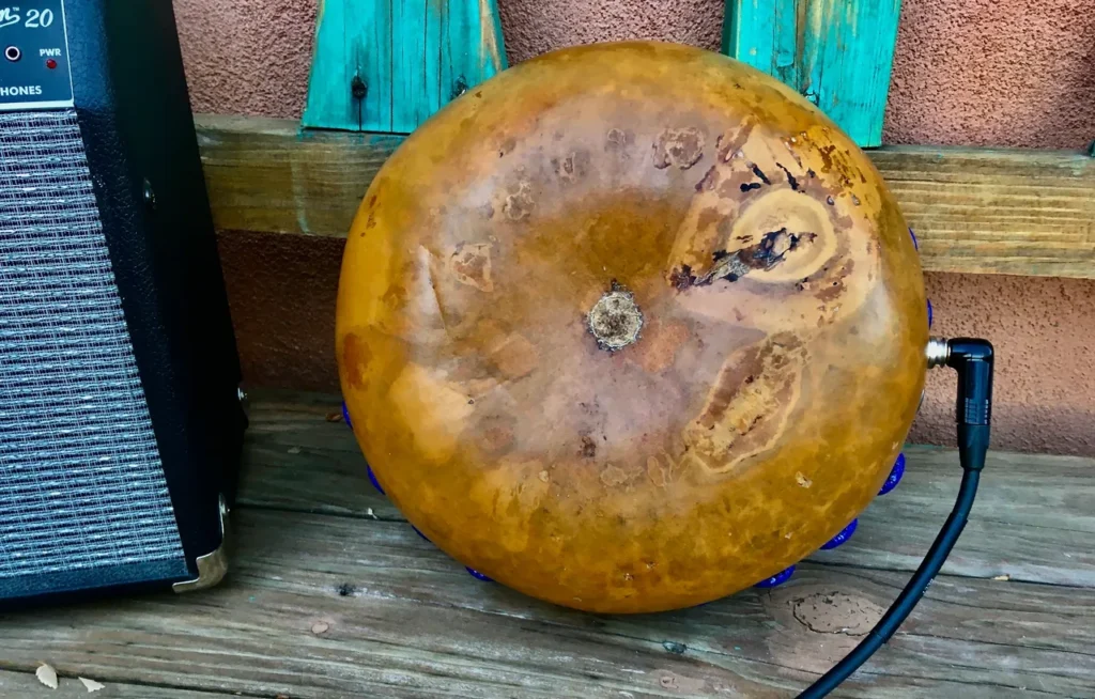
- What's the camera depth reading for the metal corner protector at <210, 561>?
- Looking through the camera, the metal corner protector at <210, 561> is about 21.4 inches away.
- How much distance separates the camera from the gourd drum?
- The depth of the gourd drum is 18.6 inches.
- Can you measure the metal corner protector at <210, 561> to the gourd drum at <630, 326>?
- Going straight from the metal corner protector at <210, 561> to the gourd drum at <630, 326> covers 9.3 inches.
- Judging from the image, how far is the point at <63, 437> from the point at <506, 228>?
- A straight line from the point at <63, 437> to the point at <506, 228> would be 8.5 inches long.
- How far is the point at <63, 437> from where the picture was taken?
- The distance between the lens and the point at <63, 437> is 19.7 inches.
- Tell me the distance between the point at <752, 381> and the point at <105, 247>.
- The distance separating the point at <752, 381> and the point at <105, 247> is roughly 10.5 inches.
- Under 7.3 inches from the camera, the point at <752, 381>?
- No
